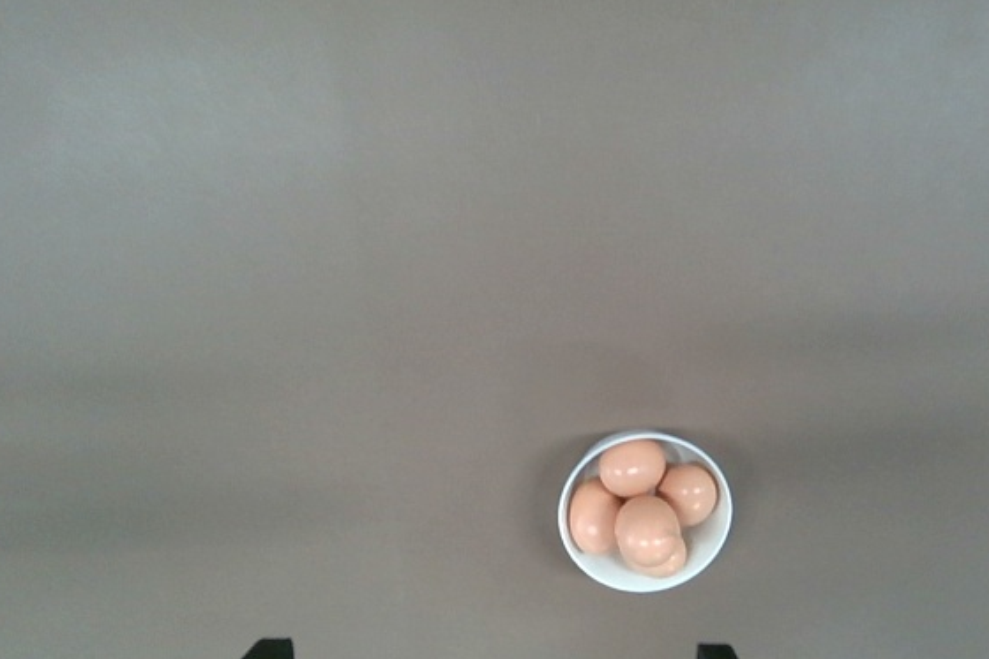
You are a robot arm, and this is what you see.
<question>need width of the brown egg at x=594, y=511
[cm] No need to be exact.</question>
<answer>Probably around 3 cm.</answer>
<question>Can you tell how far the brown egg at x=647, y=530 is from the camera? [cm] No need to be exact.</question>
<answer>43 cm from the camera.</answer>
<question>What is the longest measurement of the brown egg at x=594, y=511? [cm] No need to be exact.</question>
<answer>It measures roughly 5 cm.</answer>
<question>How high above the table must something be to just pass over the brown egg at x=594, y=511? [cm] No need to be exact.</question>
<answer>It reaches 5 cm.</answer>
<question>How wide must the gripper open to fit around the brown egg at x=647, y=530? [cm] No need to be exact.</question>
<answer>It's about 4 cm across.</answer>
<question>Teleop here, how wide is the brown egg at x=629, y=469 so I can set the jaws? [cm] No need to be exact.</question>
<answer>I'd estimate 4 cm.</answer>
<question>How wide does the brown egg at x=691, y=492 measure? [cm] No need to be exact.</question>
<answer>It measures about 3 cm.</answer>
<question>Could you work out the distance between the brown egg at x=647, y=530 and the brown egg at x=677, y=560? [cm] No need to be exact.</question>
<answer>Best guess: 6 cm.</answer>
